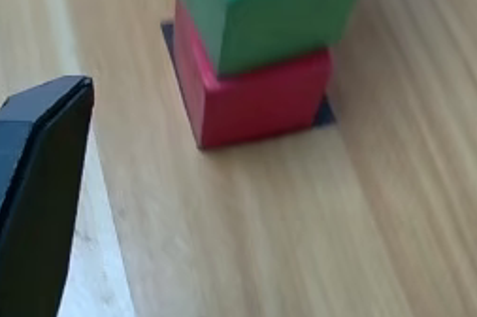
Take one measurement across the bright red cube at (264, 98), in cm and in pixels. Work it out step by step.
True span ≈ 5.0 cm
Edge pixels: (174, 67), (316, 117)
Span in the image = √((316 − 174)² + (117 − 67)²) = 151 px
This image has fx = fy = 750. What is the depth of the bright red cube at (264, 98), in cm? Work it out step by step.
Distance = focal length × true span ÷ span in the image = 750 × 5.0 ÷ 151 = 24.8 cm
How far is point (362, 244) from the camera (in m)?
0.235
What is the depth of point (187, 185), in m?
0.239
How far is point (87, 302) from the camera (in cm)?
21.5
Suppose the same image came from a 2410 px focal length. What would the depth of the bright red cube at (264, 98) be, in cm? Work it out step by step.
Distance = focal length × true span ÷ span in the image = 2410 × 5.0 ÷ 151 = 79.8 cm
